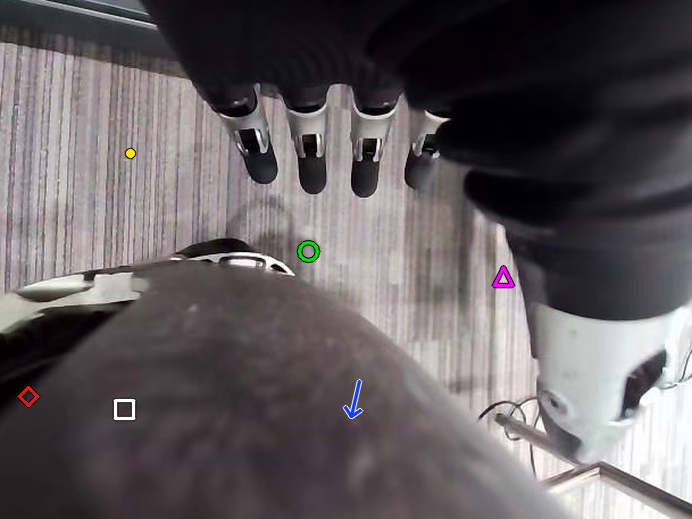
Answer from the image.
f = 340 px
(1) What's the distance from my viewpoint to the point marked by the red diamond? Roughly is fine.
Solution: approx. 0.07 meters
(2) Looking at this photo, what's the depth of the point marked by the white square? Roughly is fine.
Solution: approx. 0.06 meters
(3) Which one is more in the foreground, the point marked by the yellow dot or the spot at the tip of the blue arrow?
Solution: the spot at the tip of the blue arrow
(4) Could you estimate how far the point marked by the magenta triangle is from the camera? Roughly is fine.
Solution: approx. 0.82 meters
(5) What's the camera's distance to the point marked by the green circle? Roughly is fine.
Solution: approx. 0.66 meters
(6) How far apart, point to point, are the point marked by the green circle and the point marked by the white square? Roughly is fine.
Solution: approx. 0.60 meters
